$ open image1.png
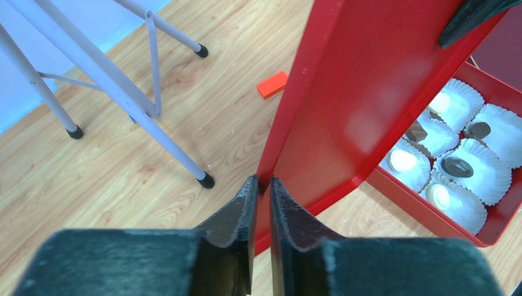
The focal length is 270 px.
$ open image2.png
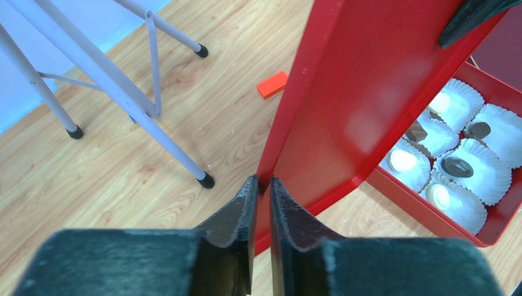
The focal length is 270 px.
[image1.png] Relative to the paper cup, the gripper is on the left.
